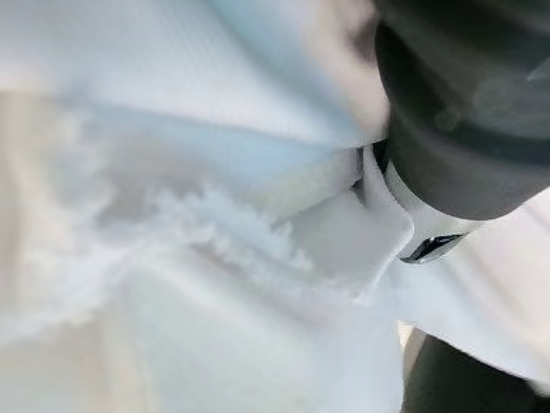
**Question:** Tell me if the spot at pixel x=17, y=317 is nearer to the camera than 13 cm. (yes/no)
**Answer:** Yes.

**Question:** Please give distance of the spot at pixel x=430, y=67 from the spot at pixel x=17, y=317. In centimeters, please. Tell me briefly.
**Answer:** Approximately 8.8 cm.

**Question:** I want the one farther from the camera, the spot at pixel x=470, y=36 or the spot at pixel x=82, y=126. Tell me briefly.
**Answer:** Looks like the spot at pixel x=82, y=126.

